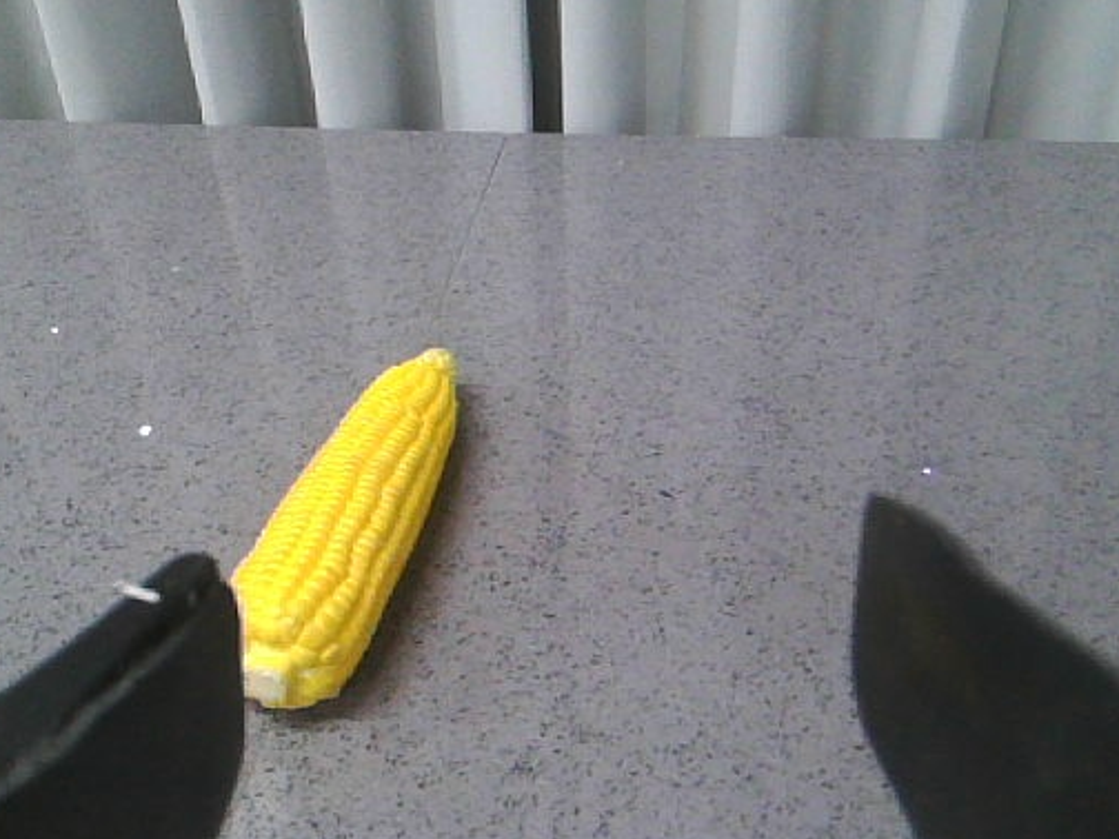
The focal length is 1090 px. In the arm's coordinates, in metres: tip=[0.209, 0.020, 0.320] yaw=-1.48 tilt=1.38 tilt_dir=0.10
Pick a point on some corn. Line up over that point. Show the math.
Corn: pixel (314, 582)
Spot straight below the gripper: below the image
Error right in the image ≈ -0.083 m
Error up in the image ≈ 0.169 m
Image right, in the arm's axes = (cos(yaw), sin(yaw)) = (cos(-1.48), sin(-1.48)) = (0.091, -0.996)
Image up, in the arm's axes = (-sin(yaw), cos(yaw)) = (0.996, 0.091)
Move = error right × image right + error up × image up = -0.083 × (0.091, -0.996) + 0.169 × (0.996, 0.091) = (0.161, 0.098) m
Target = tip + move = (0.209, 0.020) + (0.161, 0.098) = (0.370, 0.118) m
Distance to move = √(0.161² + 0.098²) = 0.188 m
Lined up to begin with (within 0.02 m)? 0.188 ≥ 0.02, so no
